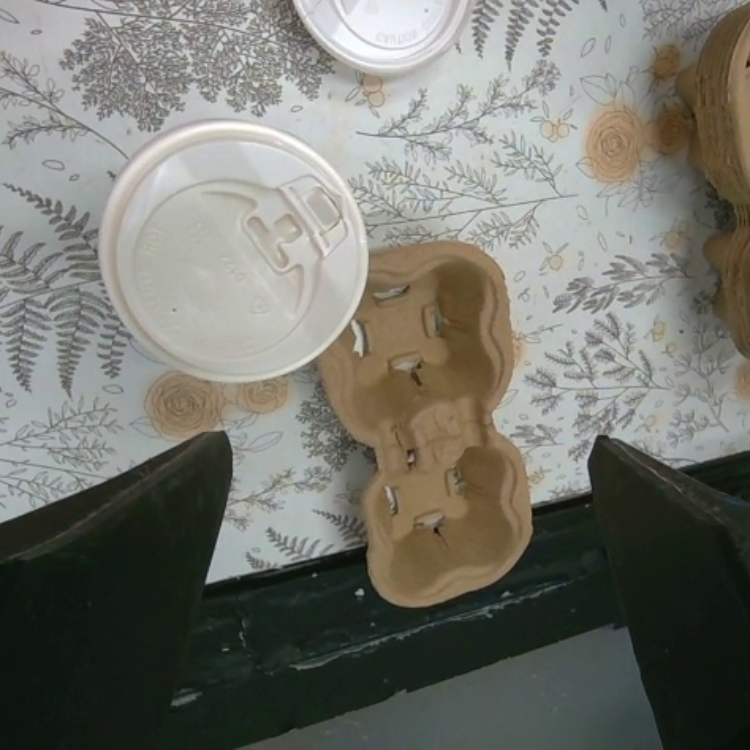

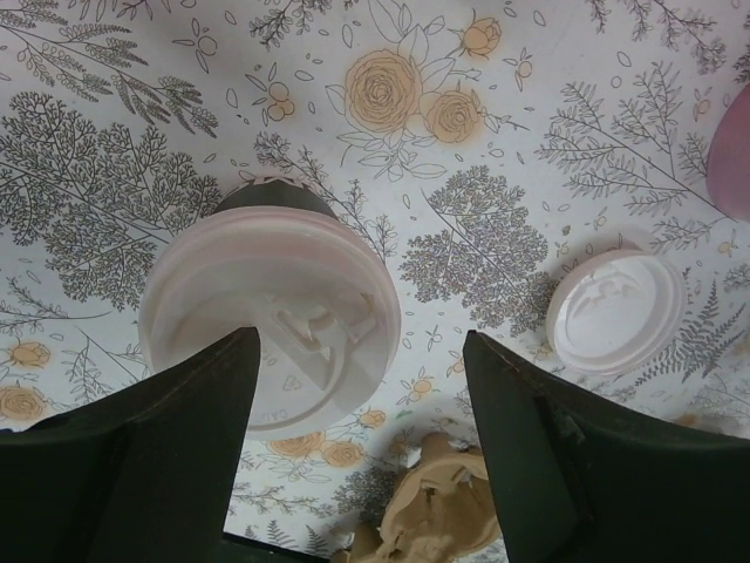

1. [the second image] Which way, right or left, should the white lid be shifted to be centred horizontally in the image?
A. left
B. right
A
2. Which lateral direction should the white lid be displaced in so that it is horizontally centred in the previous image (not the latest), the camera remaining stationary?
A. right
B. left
A
